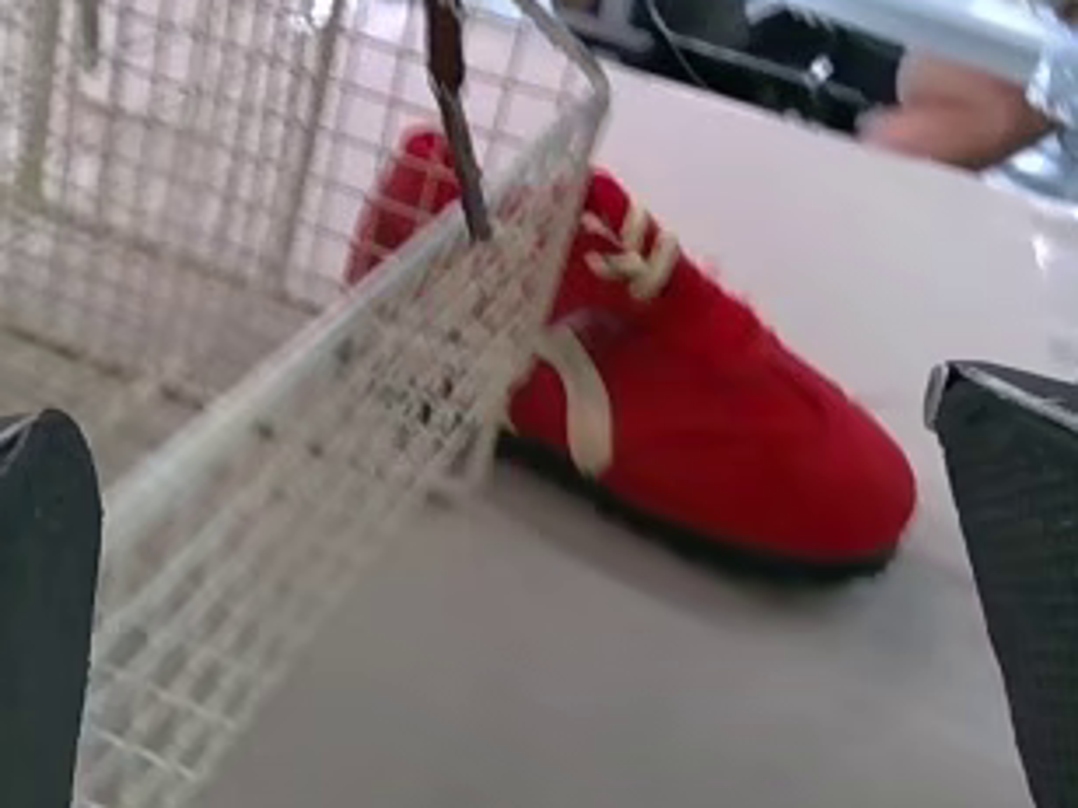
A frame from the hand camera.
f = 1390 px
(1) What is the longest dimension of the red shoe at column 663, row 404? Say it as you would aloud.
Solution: Ten centimetres
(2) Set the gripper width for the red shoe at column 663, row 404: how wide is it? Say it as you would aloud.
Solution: Six centimetres
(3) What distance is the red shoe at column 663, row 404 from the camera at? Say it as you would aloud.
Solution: Thirty-five centimetres
